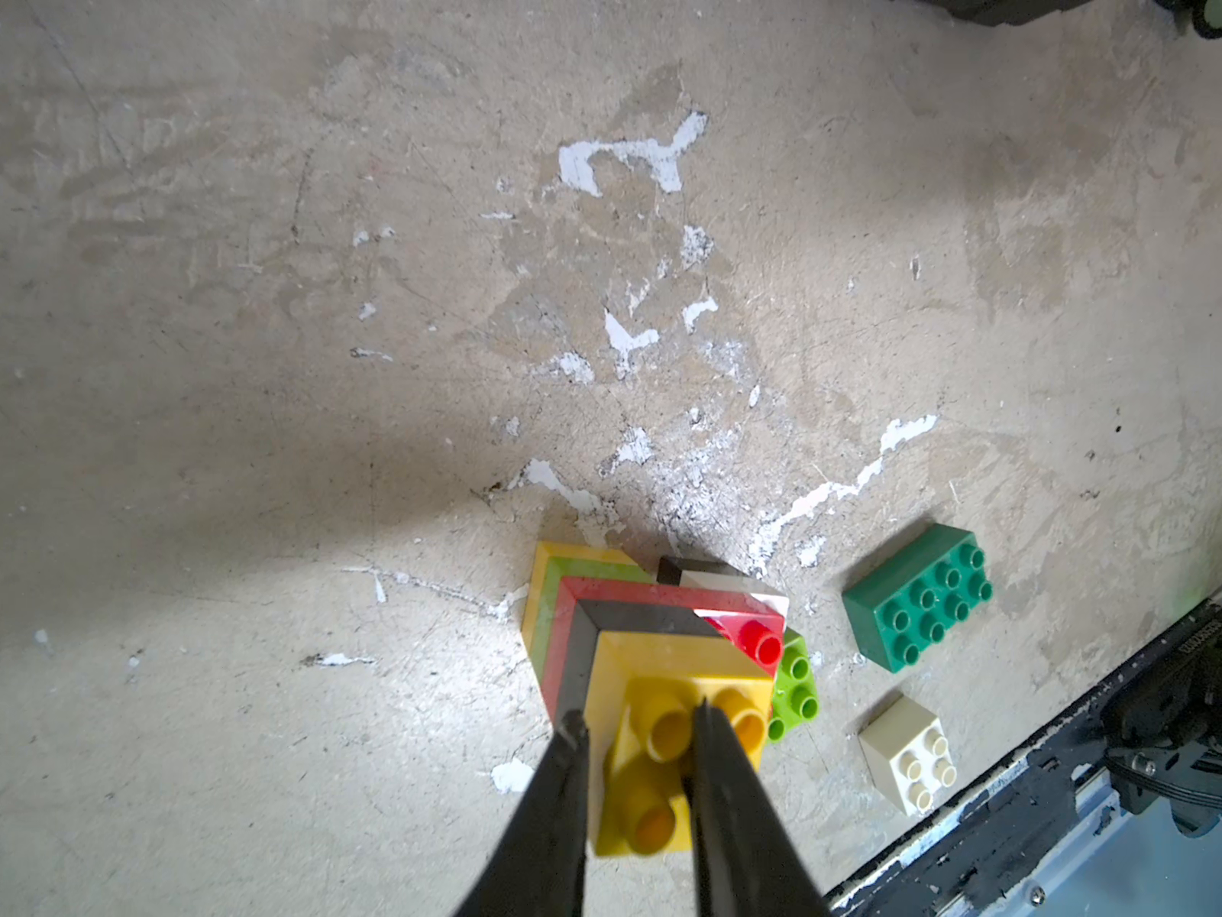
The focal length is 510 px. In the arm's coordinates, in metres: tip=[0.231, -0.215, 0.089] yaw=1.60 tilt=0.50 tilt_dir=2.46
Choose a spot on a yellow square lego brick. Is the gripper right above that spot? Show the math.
Yellow square lego brick: at (658, 673)
Where the gripper would land: (645, 740)
Gap right in the image ≈ 0.001 m
Gap up in the image ≈ 0.013 m
Image right, in the arm's axes = (cos(yaw), sin(yaw)) = (cos(1.60), sin(1.60)) = (-0.029, 1.000)
Image up, in the arm's axes = (-sin(yaw), cos(yaw)) = (-1.000, -0.029)
Move = gap right × image right + gap up × image up = 0.001 × (-0.029, 1.000) + 0.013 × (-1.000, -0.029) = (-0.013, 0.001) m
Target = tip + move = (0.231, -0.215) + (-0.013, 0.001) = (0.218, -0.214) m
Distance to move = √((-0.013)² + 0.001²) = 0.013 m
Lined up (within 0.02 m)? 0.013 < 0.02, so yes
